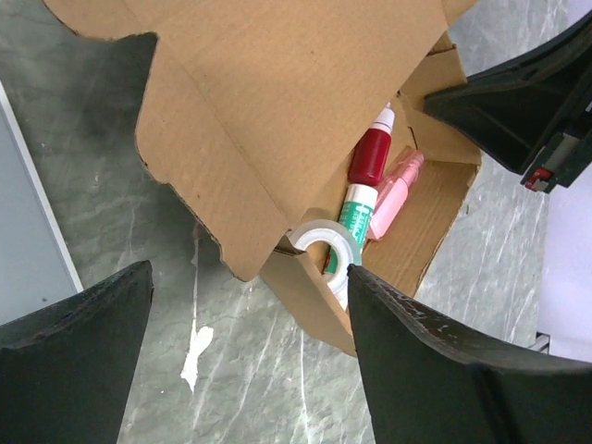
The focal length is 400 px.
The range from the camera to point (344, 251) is 24.1 centimeters.
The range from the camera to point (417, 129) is 31.0 centimeters.
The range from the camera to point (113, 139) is 16.2 centimeters.
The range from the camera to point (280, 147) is 15.9 centimeters.
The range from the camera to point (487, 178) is 44.4 centimeters.
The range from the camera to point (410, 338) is 8.7 centimeters.
